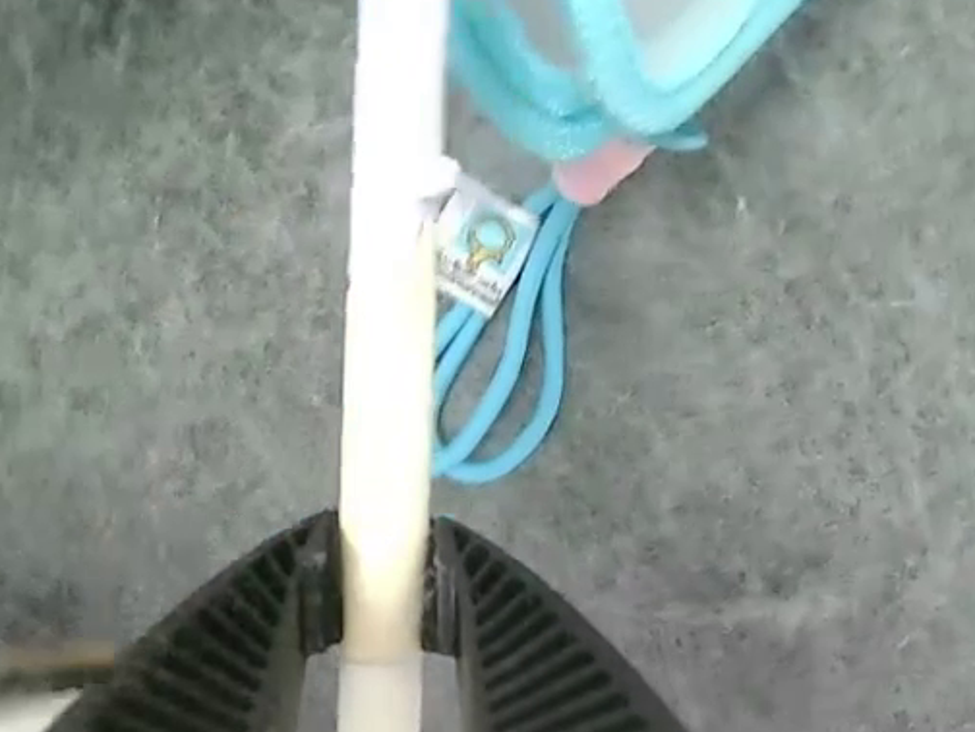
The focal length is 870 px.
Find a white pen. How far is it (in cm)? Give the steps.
Position in the image: (393, 231)
Edges: (345, 352), (432, 356)
Size in the image = sqrt((432 - 345)^2 + (356 - 352)^2) = 87 px
Actual size: about 1.3 cm
Depth = focal length * actual size / size in the image = 870 * 1.3 / 87 = 13.0 cm
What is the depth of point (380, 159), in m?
0.128
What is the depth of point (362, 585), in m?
0.132
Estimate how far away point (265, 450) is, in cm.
24.2
